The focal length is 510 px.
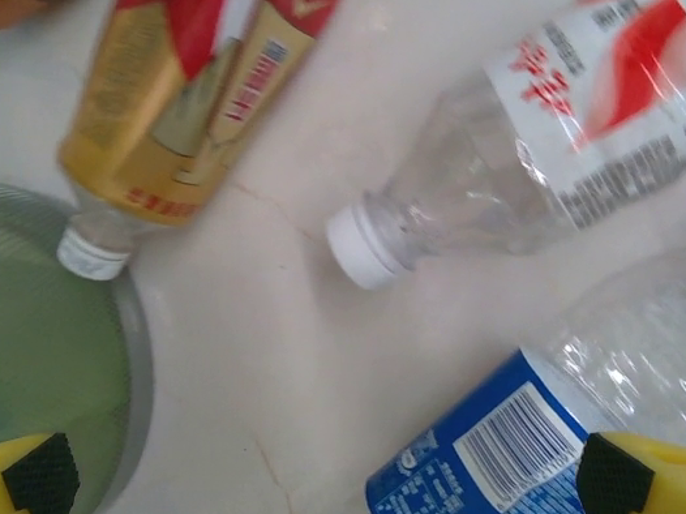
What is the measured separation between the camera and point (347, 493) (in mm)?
230

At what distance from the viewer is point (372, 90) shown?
0.226 meters

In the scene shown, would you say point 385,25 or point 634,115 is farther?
point 385,25

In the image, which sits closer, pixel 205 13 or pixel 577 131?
pixel 577 131

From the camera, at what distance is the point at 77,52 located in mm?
294

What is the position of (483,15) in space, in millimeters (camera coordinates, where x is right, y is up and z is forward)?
(55, 96, 208)

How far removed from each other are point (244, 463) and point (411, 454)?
107 millimetres

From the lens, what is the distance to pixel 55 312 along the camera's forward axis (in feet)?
0.773

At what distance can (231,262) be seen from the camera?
253 millimetres

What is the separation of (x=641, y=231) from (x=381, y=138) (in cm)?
10.5

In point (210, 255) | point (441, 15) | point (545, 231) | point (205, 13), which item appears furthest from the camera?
point (210, 255)

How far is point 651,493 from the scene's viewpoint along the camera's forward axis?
76 mm

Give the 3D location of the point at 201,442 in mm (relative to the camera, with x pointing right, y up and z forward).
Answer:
(-74, -97, 260)

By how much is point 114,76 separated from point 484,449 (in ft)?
0.625

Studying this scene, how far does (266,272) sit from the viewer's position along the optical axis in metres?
0.246

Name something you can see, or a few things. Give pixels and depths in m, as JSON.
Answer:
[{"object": "red-and-white-labelled bottle", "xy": [536, 154], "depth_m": 0.142}, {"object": "blue-labelled bottle", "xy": [491, 474], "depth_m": 0.156}]

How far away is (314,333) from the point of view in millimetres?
236

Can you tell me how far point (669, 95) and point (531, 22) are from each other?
0.088 metres
